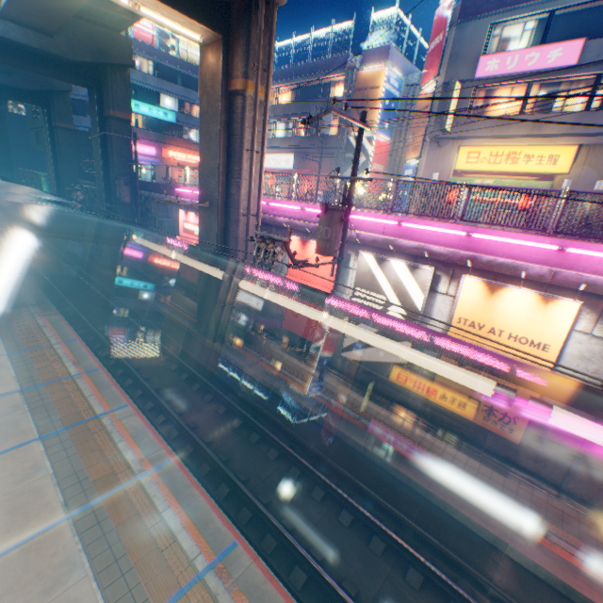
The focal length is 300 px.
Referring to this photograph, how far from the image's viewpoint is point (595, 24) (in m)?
14.4

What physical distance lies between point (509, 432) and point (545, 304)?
390cm

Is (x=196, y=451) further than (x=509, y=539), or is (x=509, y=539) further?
(x=196, y=451)

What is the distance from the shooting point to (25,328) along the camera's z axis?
14.2 metres

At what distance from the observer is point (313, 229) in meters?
12.9

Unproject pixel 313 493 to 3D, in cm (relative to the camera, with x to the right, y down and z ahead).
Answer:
(36, 588, 924)

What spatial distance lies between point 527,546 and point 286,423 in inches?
299

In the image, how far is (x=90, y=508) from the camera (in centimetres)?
693

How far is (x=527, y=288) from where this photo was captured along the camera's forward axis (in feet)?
27.8

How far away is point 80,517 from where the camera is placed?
22.0ft

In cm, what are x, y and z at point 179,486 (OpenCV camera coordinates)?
(-311, 473, 770)

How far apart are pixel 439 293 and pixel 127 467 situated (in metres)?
10.6

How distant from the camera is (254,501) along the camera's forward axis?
8.47 m

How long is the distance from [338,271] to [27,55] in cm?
2171

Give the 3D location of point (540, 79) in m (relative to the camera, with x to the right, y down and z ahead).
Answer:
(12.28, -11.41, 15.50)

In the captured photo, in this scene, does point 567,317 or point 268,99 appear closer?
point 567,317

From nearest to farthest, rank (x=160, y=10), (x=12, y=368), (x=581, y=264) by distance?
(x=581, y=264), (x=160, y=10), (x=12, y=368)

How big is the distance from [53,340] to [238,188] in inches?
420

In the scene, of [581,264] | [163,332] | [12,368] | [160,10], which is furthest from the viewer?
[163,332]

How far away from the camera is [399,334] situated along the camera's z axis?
1.88m

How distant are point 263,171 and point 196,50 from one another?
41367mm

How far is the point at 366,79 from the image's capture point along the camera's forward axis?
78.5ft

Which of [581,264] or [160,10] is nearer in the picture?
[581,264]
